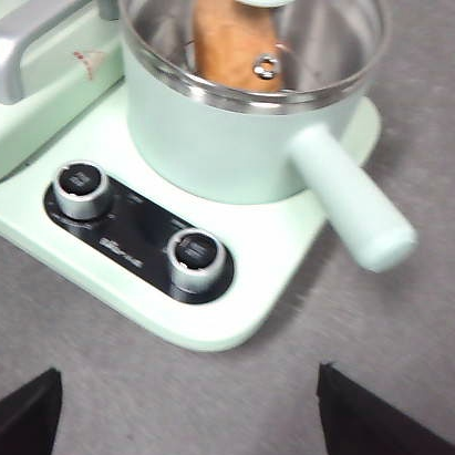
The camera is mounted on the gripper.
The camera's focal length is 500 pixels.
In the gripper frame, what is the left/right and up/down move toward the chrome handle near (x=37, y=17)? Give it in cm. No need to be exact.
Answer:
left 9 centimetres, up 10 centimetres
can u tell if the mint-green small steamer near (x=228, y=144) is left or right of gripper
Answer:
right
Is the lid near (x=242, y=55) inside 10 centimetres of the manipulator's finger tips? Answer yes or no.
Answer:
no
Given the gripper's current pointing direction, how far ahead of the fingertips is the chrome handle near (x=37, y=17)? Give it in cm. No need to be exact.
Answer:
24 centimetres
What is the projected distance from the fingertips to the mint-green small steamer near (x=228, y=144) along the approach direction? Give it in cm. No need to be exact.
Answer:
19 centimetres
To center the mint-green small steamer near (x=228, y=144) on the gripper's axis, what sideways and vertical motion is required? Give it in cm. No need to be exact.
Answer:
right 2 centimetres, up 3 centimetres
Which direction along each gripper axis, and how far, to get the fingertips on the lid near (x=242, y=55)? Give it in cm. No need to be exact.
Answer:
right 3 centimetres, up 8 centimetres, forward 22 centimetres
